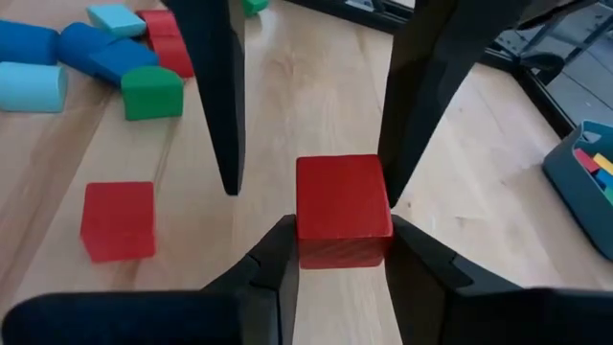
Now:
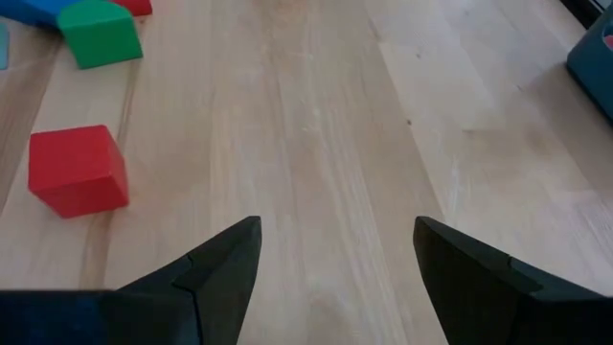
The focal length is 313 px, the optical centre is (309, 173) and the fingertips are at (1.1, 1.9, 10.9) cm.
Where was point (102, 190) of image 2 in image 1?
[139, 242]
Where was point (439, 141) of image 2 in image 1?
[433, 225]
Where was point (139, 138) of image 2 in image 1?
[170, 193]
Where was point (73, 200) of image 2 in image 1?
[111, 248]
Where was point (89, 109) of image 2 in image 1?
[129, 160]
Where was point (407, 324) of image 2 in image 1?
out of view
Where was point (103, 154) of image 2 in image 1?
[148, 210]
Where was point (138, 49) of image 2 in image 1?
[180, 109]
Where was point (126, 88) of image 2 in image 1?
[164, 144]
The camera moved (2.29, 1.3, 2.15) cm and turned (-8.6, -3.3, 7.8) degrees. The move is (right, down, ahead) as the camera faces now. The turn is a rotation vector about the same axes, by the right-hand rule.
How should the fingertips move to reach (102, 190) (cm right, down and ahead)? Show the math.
In image 1: (139, 242)
Lens distortion: small
Without the rotation = (139, 242) rotated by (8.6, 3.3, -7.8) degrees = (173, 213)
Parallax in x = 173 − 102 = 71 px
Pixels from centre = 173 − 309 = -136 px
Depth = (focal length × move right − pixels from centre × move ahead) / parallax = (313 × 2.29 − (-136) × 2.15) / 71 = (716.77 − (-292.4)) / 71 = 1009.17 / 71 = 14.2 cm
Right of the camera = (x − centre x) × depth / focal length = (102 − 309) × 14.2 / 313 = -9.4 cm
Down from the camera = (y − centre y) × depth / focal length = (190 − 173) × 14.2 / 313 = 0.8 cm
Offset = (right, down, depth) − fingertips = (-9.4, 0.8, 14.2) − (1.1, 1.9, 10.9) = (-10.5, -1.1, 3.3) cm
Between the fingers? no
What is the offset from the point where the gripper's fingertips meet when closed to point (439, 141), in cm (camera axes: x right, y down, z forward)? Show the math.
In image 1: (433, 225)
Lens distortion: small
Without the rotation = (433, 225) rotated by (8.6, 3.3, -7.8) degrees = (456, 160)
Parallax in y = 160 − 141 = 19 px
Pixels from centre = 160 − 173 = -13 px
Depth = (focal length × move down − pixels from centre × move ahead) / parallax = (313 × 1.3 − (-13) × 2.15) / 19 = (406.9 − (-27.95)) / 19 = 434.85 / 19 = 22.9 cm
Right of the camera = (x − centre x) × depth / focal length = (439 − 309) × 22.9 / 313 = 9.5 cm
Down from the camera = (y − centre y) × depth / focal length = (141 − 173) × 22.9 / 313 = -2.3 cm
Offset = (right, down, depth) − fingertips = (9.5, -2.3, 22.9) − (1.1, 1.9, 10.9) = (8.4, -4.2, 12.0) cm
Between the fingers? no
